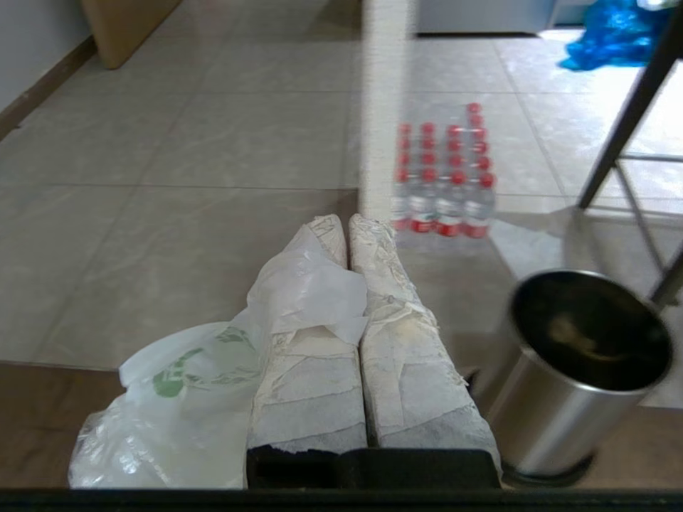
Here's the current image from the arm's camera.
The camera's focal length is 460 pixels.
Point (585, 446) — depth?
Approximately 0.68m.
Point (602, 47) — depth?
Approximately 1.90m.
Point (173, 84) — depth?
Approximately 1.81m.
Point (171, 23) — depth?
Approximately 2.33m.
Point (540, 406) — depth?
Approximately 0.63m.
